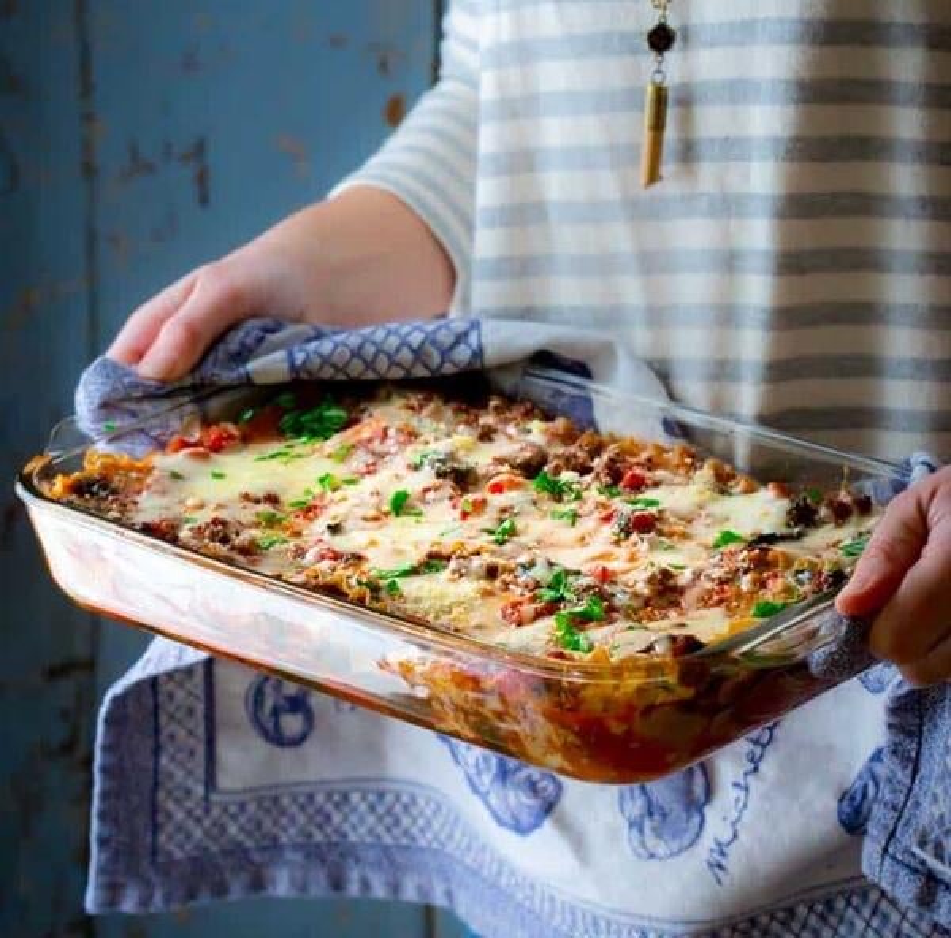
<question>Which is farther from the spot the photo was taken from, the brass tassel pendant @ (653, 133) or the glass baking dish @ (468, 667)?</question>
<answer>The brass tassel pendant.</answer>
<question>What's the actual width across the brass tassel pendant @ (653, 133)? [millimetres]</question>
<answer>Approximately 9 mm.</answer>
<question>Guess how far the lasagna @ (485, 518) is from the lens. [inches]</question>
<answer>Approximately 47.8 in.</answer>
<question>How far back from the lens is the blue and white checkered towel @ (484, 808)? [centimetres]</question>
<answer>Approximately 131.0 cm.</answer>
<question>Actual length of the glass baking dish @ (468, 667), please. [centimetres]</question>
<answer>Approximately 33.0 cm.</answer>
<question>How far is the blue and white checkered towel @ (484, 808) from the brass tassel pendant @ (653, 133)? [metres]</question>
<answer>Approximately 0.337 m.</answer>
